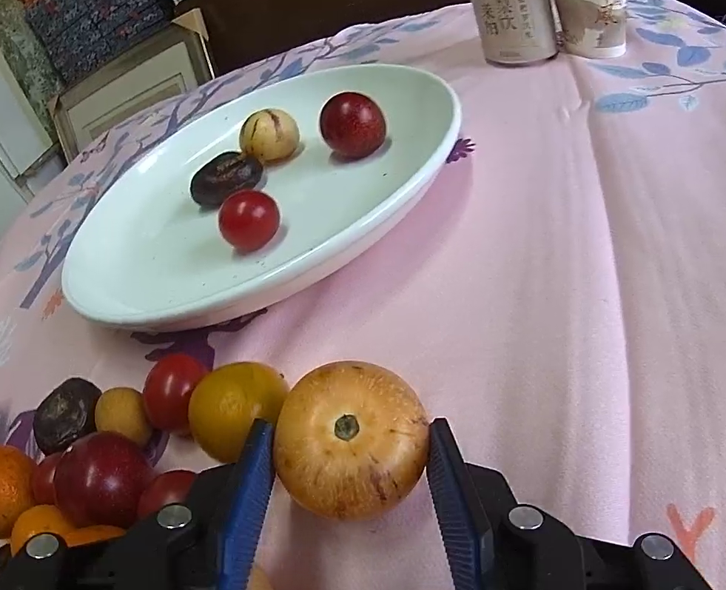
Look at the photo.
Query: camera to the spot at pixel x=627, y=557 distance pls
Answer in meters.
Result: The depth is 0.064 m.
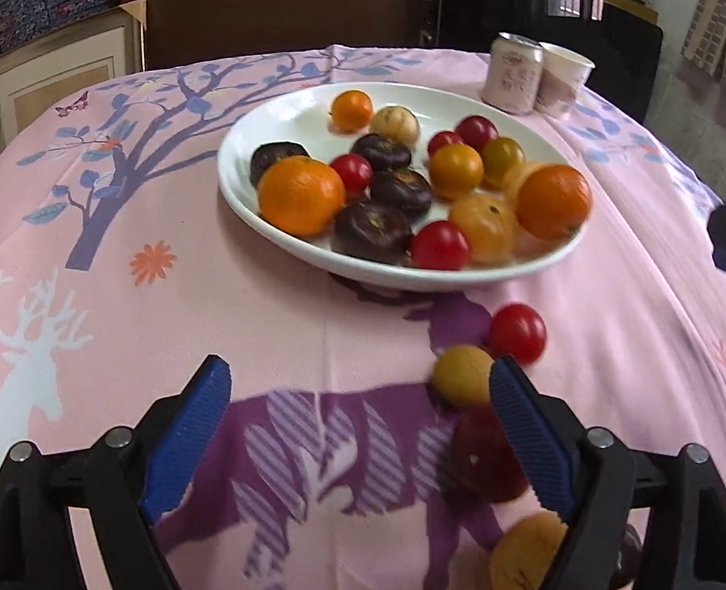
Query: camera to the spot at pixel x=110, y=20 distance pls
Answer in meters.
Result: The depth is 0.675 m.
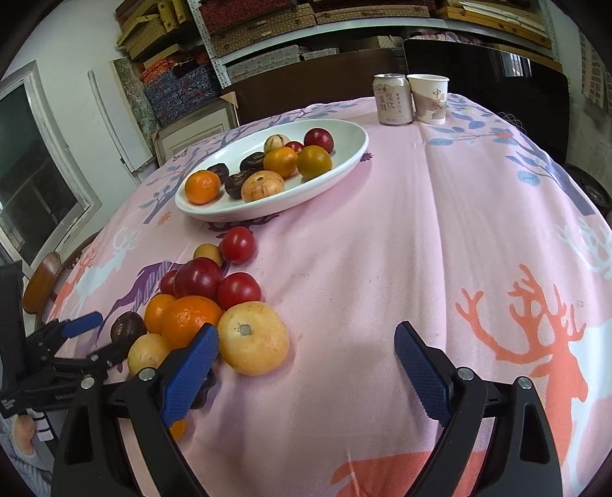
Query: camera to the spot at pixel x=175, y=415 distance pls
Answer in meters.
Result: The depth is 0.058 m.
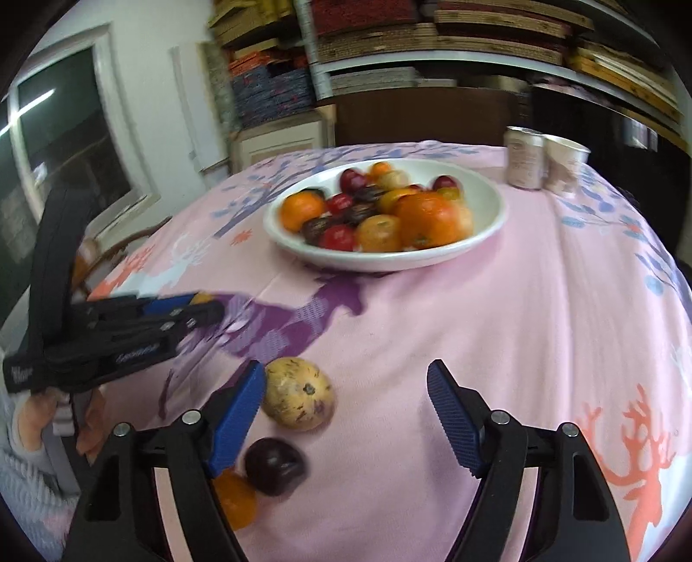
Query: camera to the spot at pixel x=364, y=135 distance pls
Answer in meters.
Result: The depth is 1.040 m.
